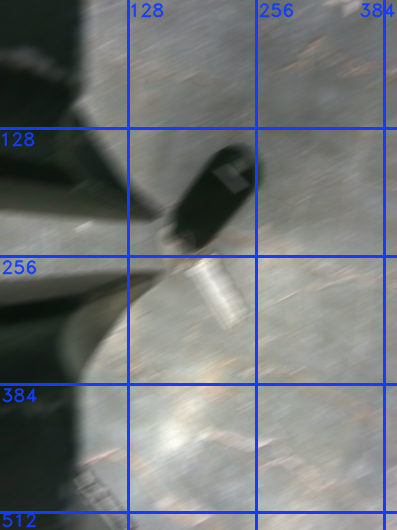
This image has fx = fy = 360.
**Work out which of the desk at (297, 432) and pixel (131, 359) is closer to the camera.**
desk at (297, 432)

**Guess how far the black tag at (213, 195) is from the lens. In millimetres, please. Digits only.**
141

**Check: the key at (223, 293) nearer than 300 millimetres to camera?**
Yep

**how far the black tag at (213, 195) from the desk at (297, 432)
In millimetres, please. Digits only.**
101

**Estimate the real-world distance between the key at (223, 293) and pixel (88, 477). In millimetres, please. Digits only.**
184

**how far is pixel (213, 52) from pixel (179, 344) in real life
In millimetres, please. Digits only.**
126

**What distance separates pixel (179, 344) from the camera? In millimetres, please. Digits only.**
173

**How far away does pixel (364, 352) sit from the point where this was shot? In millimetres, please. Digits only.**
125

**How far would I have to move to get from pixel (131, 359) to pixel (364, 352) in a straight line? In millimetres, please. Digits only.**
118

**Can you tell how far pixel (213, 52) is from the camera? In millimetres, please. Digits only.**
131

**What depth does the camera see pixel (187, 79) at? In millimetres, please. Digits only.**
140

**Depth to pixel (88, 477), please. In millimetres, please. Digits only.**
247

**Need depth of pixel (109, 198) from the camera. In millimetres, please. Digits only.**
91

